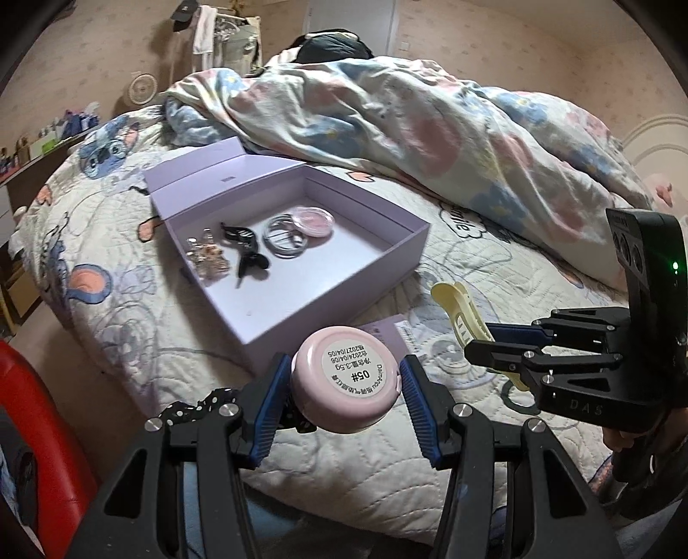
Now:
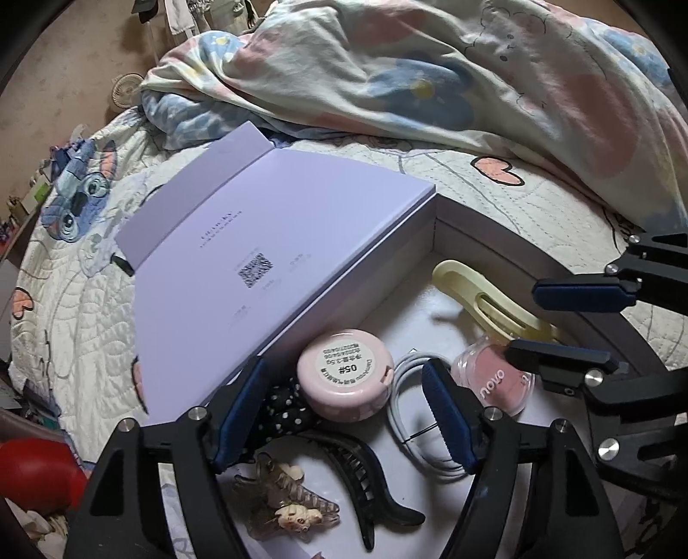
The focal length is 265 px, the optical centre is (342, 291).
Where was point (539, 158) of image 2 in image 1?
[393, 172]
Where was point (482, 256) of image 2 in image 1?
[321, 190]
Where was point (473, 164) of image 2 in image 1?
[347, 173]
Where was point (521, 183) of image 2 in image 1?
[372, 181]
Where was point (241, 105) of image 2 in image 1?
[232, 128]
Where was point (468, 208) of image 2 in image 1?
[315, 169]
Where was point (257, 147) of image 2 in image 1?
[236, 151]
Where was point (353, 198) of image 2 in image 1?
[273, 165]
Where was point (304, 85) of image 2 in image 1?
[271, 124]
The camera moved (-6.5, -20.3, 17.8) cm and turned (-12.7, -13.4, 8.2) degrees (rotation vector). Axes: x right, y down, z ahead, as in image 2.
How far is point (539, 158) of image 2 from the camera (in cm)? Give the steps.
Same point in image 1: (393, 172)
Lens distortion: too large to triangulate
Depth ≈ 21.3 cm
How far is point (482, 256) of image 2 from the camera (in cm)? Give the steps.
Same point in image 1: (321, 190)
Lens distortion: too large to triangulate
Depth ≈ 15.1 cm
